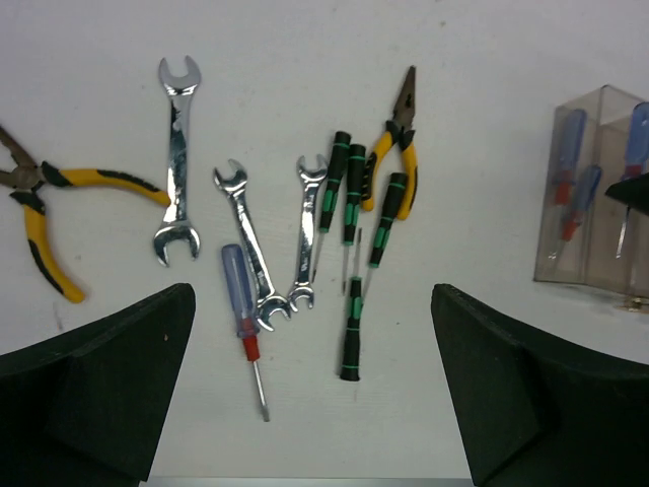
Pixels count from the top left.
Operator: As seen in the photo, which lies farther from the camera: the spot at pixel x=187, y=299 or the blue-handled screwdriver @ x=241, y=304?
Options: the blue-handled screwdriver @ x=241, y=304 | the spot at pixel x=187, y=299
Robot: the blue-handled screwdriver @ x=241, y=304
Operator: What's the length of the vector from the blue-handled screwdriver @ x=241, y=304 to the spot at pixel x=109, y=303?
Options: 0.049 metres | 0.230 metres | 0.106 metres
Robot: 0.106 metres
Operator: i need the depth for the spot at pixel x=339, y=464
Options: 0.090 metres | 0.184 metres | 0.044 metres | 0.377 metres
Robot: 0.377 metres
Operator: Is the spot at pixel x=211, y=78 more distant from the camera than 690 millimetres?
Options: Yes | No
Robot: No
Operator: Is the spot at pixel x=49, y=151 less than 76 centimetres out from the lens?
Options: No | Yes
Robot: Yes
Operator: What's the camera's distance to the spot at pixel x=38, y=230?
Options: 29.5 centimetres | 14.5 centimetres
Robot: 29.5 centimetres
